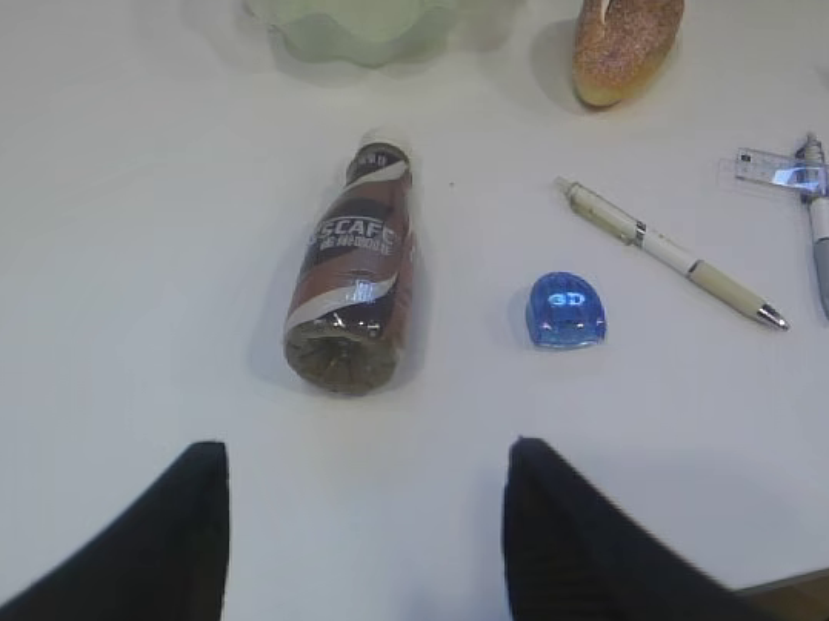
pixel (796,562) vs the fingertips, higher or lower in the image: lower
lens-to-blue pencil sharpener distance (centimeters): 38
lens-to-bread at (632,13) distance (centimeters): 47
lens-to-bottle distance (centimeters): 33
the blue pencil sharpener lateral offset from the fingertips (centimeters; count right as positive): 10
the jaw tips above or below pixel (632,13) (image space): below
